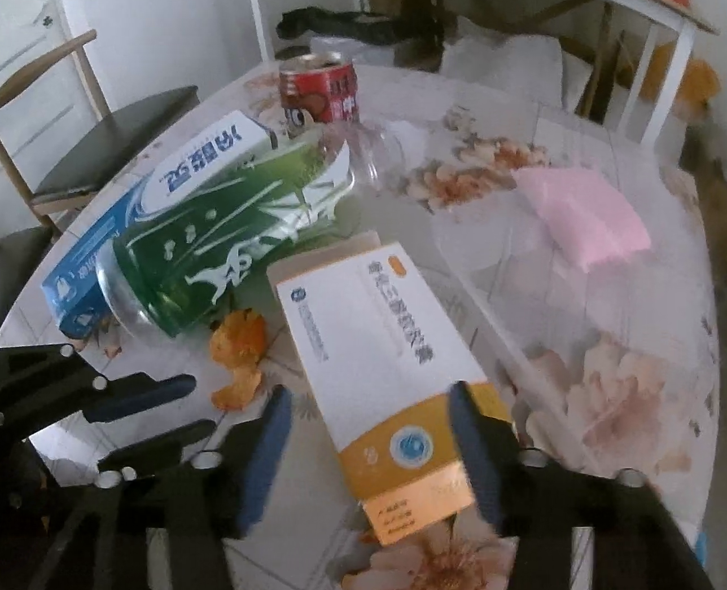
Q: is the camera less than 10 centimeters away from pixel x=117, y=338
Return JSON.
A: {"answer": false}
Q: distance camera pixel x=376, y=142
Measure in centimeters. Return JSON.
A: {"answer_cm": 19.9}
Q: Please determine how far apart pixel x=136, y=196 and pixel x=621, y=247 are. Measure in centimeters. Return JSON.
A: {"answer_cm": 33.6}
